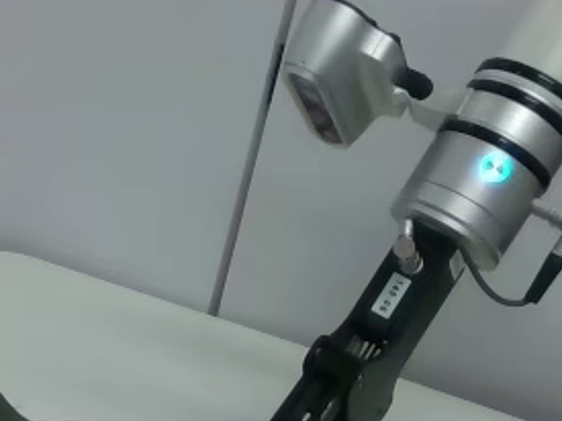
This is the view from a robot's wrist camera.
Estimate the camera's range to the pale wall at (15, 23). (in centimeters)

About 86.5 cm.

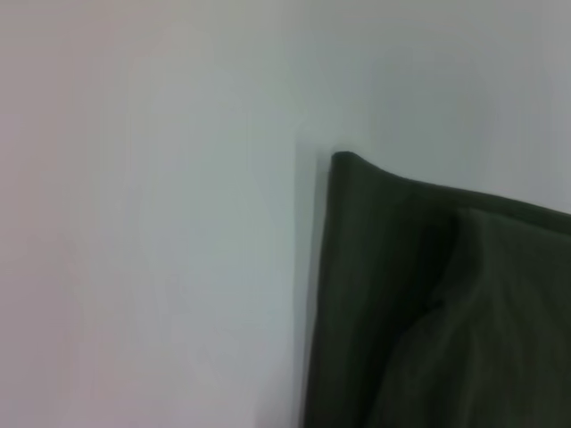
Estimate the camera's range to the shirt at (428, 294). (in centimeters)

About 22.3 cm.

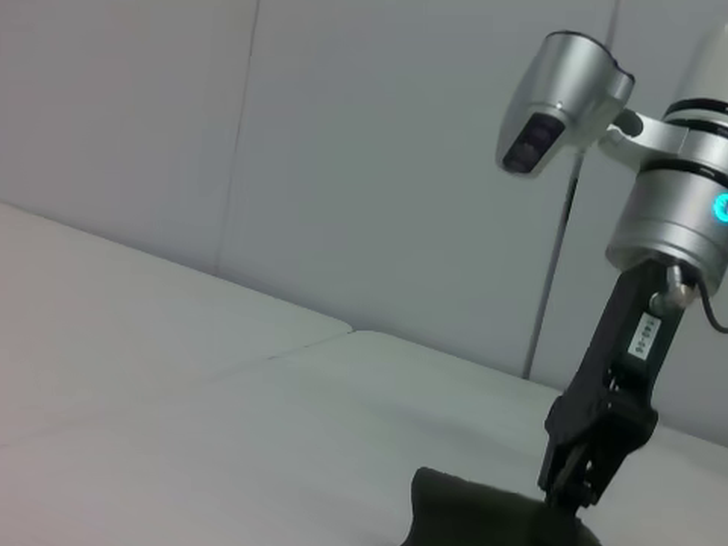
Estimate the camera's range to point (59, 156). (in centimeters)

About 106.4 cm.

